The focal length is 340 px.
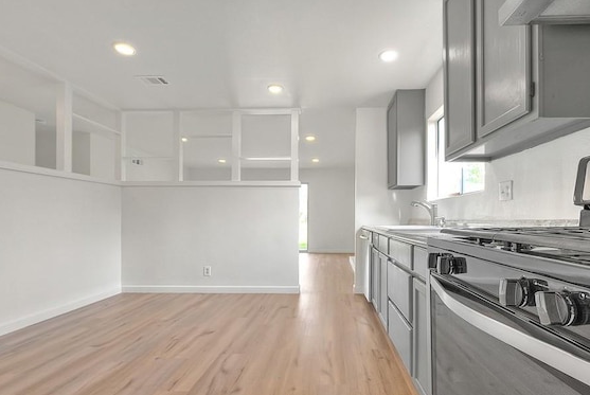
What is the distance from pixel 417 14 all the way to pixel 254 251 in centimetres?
315

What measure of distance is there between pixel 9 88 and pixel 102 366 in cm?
342

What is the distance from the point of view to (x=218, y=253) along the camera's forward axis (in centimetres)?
441

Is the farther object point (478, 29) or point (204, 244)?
point (204, 244)

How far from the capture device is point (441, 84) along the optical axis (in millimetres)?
3124

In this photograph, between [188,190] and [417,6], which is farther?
[188,190]

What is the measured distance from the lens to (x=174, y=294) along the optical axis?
4242mm

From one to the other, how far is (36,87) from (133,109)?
106cm

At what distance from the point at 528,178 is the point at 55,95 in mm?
4742

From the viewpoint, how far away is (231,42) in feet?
8.95

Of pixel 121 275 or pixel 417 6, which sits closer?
pixel 417 6

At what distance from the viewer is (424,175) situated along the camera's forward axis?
3.62m

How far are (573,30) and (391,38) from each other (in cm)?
156

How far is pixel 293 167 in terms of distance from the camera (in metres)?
4.41

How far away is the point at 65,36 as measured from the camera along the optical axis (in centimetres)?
267

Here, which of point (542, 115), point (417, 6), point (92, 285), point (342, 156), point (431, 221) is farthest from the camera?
point (342, 156)

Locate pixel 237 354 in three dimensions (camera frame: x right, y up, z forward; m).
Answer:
(-0.39, -1.08, 2.32)

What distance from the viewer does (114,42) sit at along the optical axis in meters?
2.75

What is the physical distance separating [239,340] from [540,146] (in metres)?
2.31

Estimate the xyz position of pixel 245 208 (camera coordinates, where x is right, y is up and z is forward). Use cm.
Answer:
(-65, -14, 443)

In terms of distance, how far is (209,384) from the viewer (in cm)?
189

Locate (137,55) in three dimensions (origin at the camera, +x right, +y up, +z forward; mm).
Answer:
(-1346, 1210, 2953)

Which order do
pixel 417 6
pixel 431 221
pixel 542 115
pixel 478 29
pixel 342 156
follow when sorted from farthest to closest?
1. pixel 342 156
2. pixel 431 221
3. pixel 417 6
4. pixel 478 29
5. pixel 542 115
